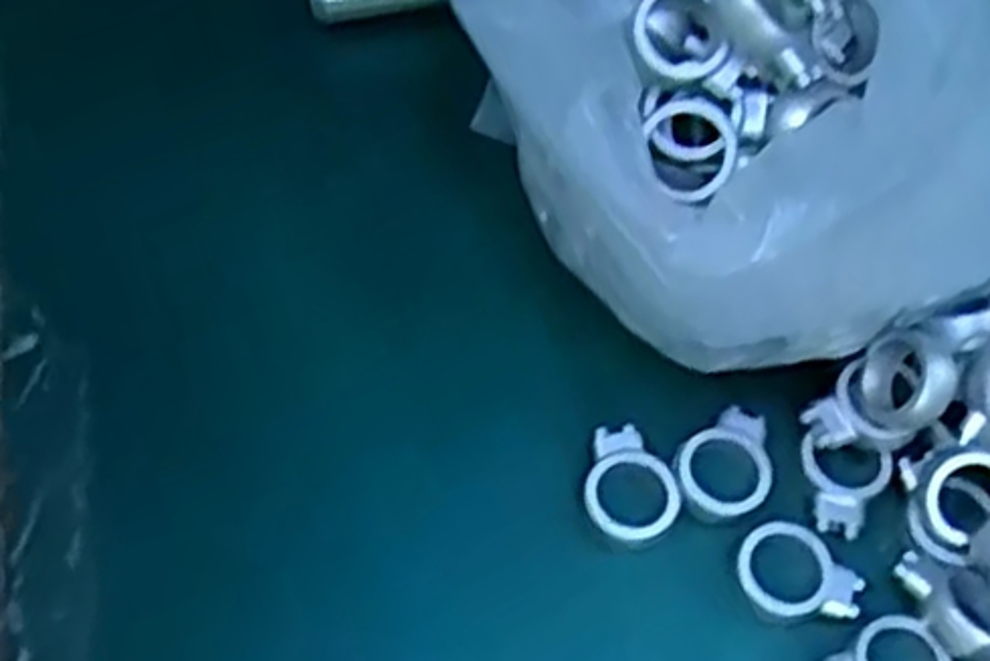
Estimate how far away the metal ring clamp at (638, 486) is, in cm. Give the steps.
Endpoints: (629, 424), (629, 548)
True size ≈ 3.4 cm
Size in pixels = 548 − 424 = 124 px
Focal length ≈ 1270 px
Distance = focal length × true size ÷ size in pixels = 1270 × 3.4 ÷ 124 = 34.8 cm
